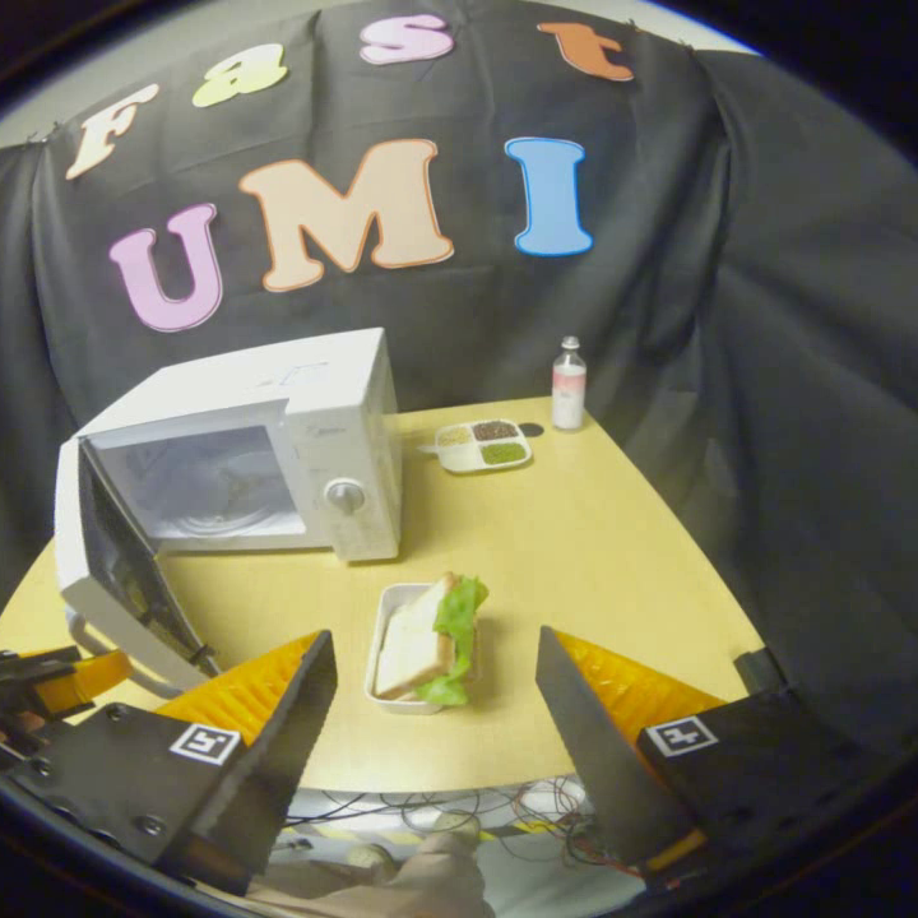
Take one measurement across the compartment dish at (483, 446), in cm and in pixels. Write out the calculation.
Real size ≈ 17.0 cm
Edge pixels: (433, 453), (528, 440)
Size in the image = sqrt((528 - 433)^2 + (453 - 440)^2) = 96 px
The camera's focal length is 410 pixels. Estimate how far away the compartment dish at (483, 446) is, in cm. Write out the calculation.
Distance = focal length * real size / size in the image = 410 * 17.0 / 96 = 72.6 cm
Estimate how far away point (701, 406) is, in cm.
83.8
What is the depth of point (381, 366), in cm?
54.4
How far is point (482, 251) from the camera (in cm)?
65.8
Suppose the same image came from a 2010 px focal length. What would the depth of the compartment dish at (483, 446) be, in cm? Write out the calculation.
Distance = focal length * real size / size in the image = 2010 * 17.0 / 96 = 355.9 cm
